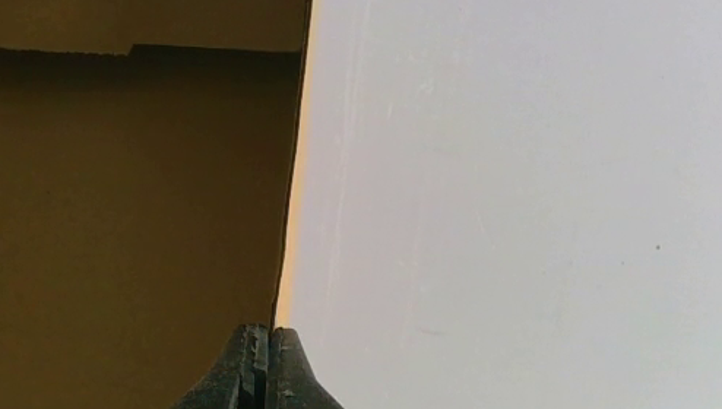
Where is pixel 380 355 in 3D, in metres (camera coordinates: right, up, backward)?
(0.015, -0.124, -0.514)

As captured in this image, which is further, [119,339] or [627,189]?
[627,189]

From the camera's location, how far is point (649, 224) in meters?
0.522

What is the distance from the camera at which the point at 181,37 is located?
216 millimetres

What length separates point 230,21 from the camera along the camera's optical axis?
0.708ft

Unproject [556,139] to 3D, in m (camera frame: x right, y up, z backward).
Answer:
(0.151, 0.050, -0.520)

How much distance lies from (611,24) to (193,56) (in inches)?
15.68

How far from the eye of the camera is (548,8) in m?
0.522

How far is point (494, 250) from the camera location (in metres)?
0.517

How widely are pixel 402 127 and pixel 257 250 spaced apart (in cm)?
32.0

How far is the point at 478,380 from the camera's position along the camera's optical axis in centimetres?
51.5

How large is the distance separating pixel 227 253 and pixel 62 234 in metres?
0.060

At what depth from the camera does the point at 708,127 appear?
52.8 centimetres

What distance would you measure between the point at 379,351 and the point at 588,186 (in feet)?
0.688

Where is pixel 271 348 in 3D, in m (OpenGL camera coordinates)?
(-0.018, -0.028, -0.122)

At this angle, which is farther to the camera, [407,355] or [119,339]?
[407,355]

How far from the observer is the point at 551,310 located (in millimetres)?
517

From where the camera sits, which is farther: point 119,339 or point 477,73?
point 477,73

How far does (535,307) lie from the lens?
51.7 centimetres

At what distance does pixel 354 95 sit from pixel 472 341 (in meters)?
0.218

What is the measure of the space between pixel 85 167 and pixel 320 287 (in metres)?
0.308
